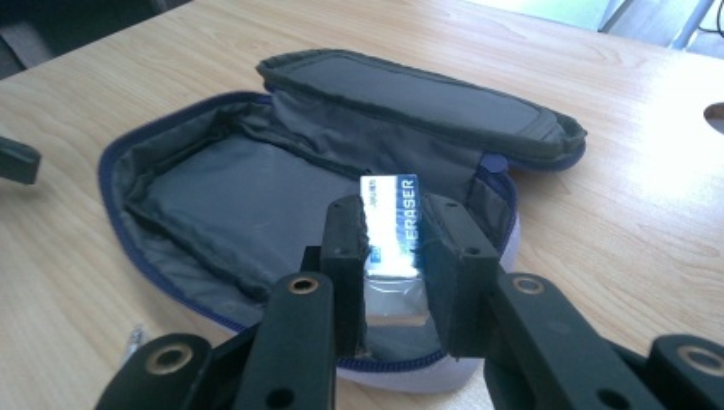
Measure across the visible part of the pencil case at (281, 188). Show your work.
True size ≈ 27.1 cm
Edges: (113, 227), (573, 121)
Apparent size = sqrt((573 - 113)^2 + (227 - 121)^2) = 472 px
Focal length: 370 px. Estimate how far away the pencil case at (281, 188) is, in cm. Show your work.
Depth = focal length * true size / apparent size = 370 * 27.1 / 472 = 21.2 cm
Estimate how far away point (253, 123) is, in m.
0.27
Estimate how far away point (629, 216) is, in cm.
20.9
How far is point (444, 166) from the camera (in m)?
0.20
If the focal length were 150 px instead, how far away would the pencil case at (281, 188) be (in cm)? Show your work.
Depth = focal length * true size / apparent size = 150 * 27.1 / 472 = 8.6 cm
